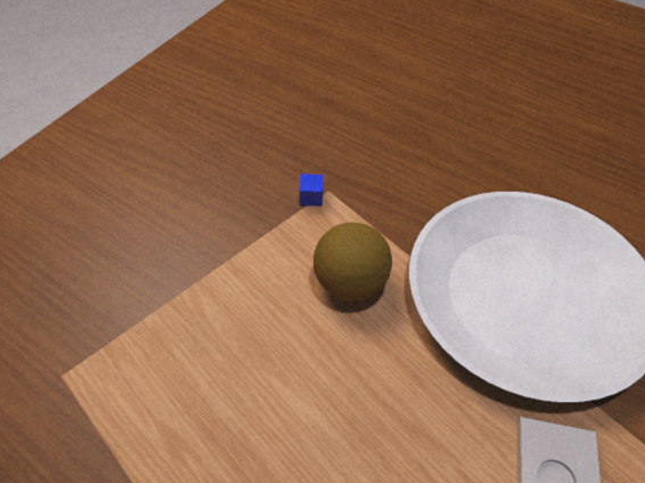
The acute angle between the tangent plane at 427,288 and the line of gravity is 58°.
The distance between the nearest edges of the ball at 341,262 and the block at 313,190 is 5.0 cm.
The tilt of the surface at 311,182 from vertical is 90°.
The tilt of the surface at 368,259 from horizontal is 37°.
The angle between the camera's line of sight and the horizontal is 53°.
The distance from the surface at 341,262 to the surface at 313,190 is 9.9 cm.
